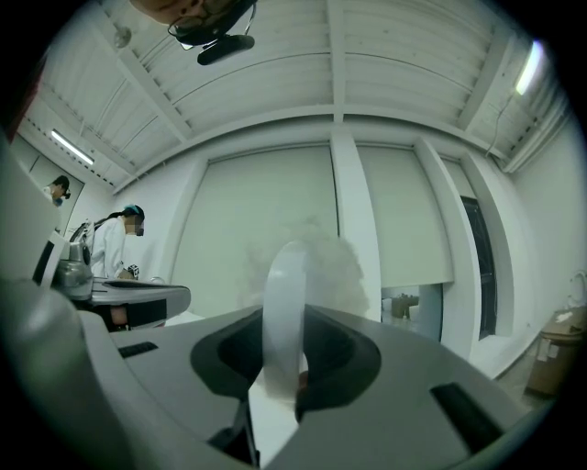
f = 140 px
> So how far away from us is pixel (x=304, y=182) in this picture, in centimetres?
Approximately 105.6 cm
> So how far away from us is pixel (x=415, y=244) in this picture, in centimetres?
Approximately 77.8 cm
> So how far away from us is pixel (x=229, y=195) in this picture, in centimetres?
Approximately 114.0 cm
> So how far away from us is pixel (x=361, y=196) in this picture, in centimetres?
Approximately 81.2 cm
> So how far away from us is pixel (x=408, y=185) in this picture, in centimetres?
Approximately 89.0 cm
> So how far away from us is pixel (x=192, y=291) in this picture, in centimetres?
Approximately 93.7 cm
